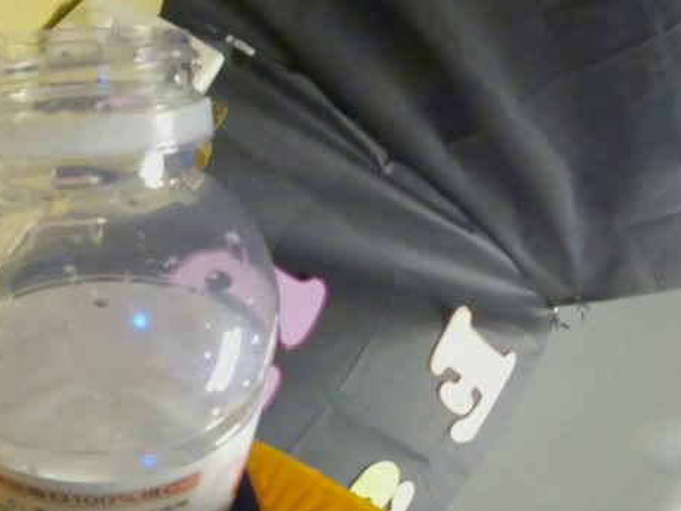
the spot at <246, 62> depth estimate	96.2cm
which nearer the spot at <71, 335> vs the spot at <462, 119>	the spot at <71, 335>
depth diff the spot at <470, 296> - the spot at <52, 320>	114.6cm
the spot at <231, 360> camera distance	7.6cm
